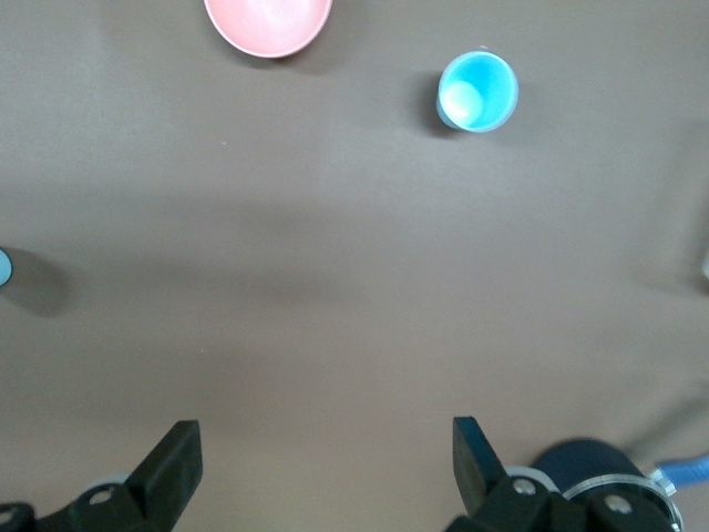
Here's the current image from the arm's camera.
How far left/right must the TCP travel to sit in line with the blue cup located at (479, 88)? Reply in plain English.
153 mm right, roughly.

Tell me how much farther the gripper must advance to line up with the blue cup located at (479, 88). Reply in plain English.
I'd say 350 mm.

